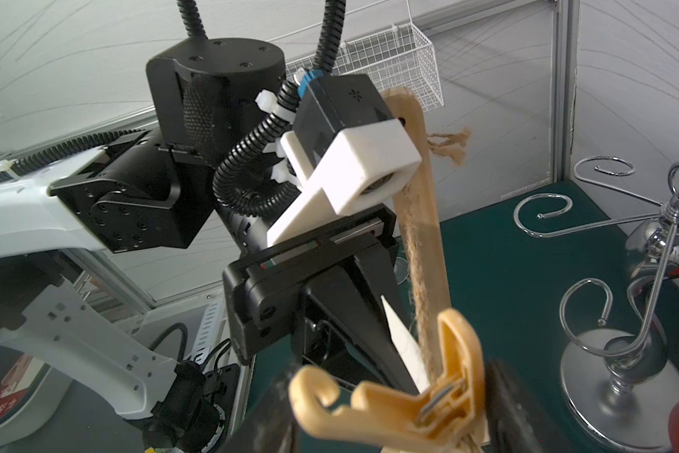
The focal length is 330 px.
The yellow clothespin at 421,424 sits 0.014 meters from the gripper's fingertips.
